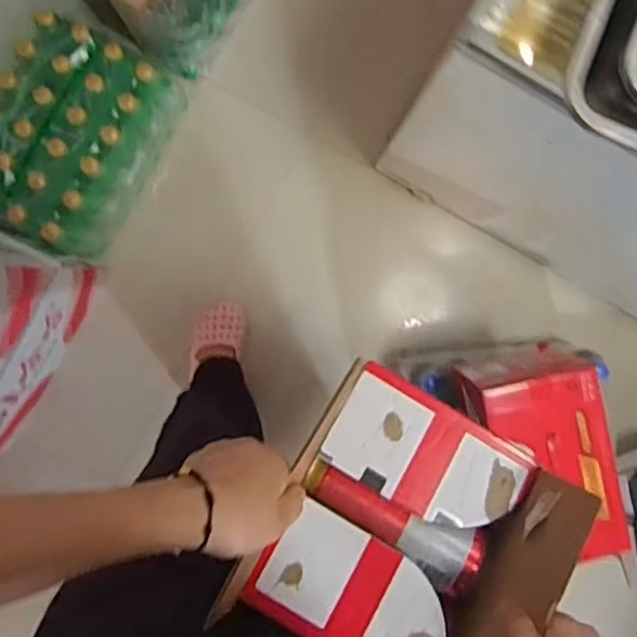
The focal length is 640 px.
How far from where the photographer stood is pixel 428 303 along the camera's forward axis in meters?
1.380

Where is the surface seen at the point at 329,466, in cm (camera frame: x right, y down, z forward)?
(1.3, 11.6, 55.9)

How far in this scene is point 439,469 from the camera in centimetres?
55.1

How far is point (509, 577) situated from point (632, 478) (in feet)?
2.613

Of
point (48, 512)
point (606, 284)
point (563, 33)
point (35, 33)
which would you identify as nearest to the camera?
point (48, 512)

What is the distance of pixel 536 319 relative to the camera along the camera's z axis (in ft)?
4.443

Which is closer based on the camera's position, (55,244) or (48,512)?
(48,512)

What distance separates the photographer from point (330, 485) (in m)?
0.560

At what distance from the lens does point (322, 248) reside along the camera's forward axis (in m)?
1.354

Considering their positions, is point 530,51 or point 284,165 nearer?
point 530,51

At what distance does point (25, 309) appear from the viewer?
3.450 ft

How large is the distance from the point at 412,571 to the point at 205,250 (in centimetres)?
97.0

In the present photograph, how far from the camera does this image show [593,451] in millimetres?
923

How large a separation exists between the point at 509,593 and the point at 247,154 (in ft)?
3.460

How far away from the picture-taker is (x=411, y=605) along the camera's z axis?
53.7 cm

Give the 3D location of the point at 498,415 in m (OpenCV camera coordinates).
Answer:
(0.255, 0.130, 0.903)

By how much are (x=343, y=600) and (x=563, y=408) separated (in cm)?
51.3

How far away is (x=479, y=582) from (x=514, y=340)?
0.848 metres

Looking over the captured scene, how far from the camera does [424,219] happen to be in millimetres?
1371

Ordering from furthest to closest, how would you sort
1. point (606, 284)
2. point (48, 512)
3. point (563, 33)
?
point (606, 284), point (563, 33), point (48, 512)

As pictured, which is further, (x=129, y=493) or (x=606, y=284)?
(x=606, y=284)

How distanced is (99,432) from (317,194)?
626 millimetres

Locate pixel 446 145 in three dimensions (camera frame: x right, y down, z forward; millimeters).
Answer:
(208, -280, 981)
